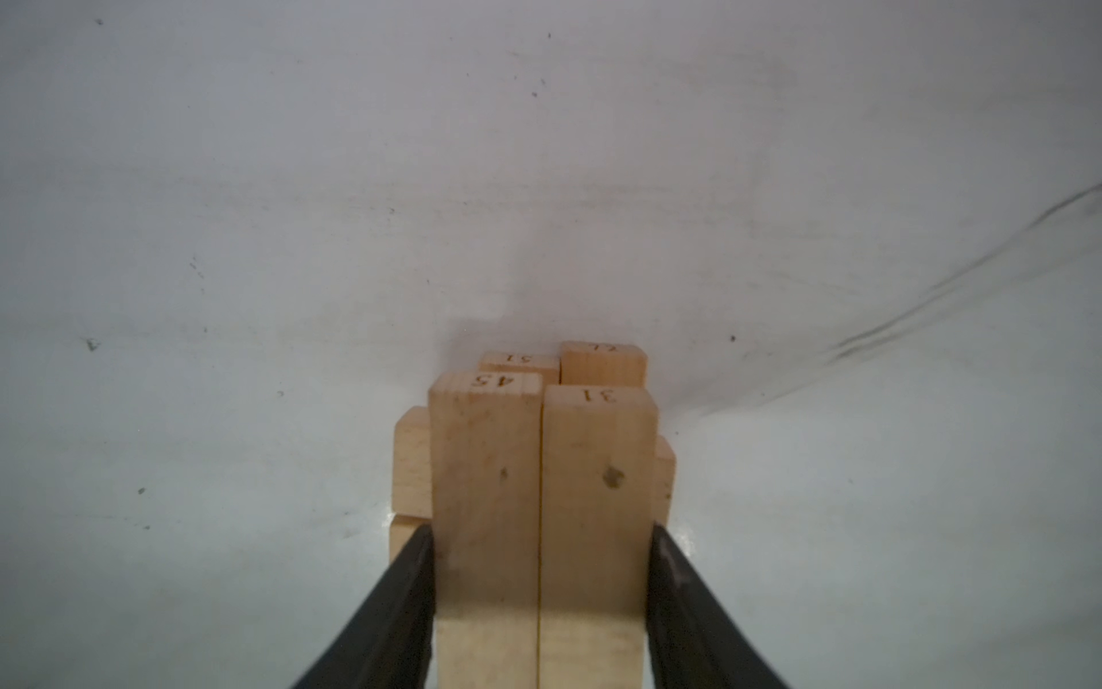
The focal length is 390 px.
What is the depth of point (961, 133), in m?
0.110
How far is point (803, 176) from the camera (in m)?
0.114
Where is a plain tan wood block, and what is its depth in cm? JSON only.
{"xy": [484, 407], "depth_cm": 8.3}
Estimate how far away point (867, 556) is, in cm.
13.1
